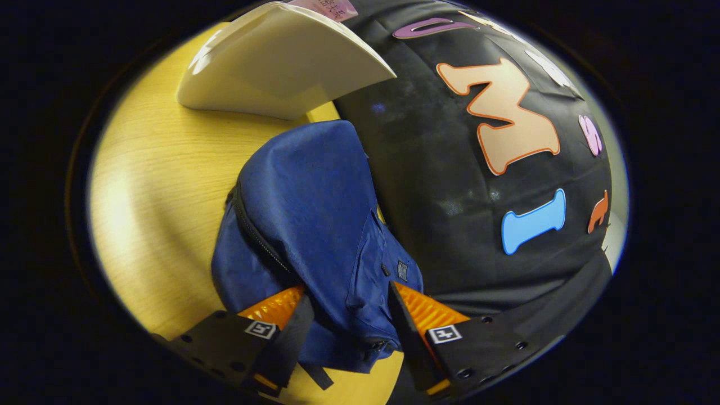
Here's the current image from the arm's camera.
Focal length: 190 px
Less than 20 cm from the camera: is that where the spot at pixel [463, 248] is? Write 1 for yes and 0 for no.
0
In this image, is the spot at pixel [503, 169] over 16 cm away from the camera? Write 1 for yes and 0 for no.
1
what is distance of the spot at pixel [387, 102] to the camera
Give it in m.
0.414 m
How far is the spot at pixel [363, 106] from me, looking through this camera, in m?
0.445 m
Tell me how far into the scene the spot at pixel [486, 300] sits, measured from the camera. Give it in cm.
47.0 cm
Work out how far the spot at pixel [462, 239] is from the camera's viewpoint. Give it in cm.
45.3 cm
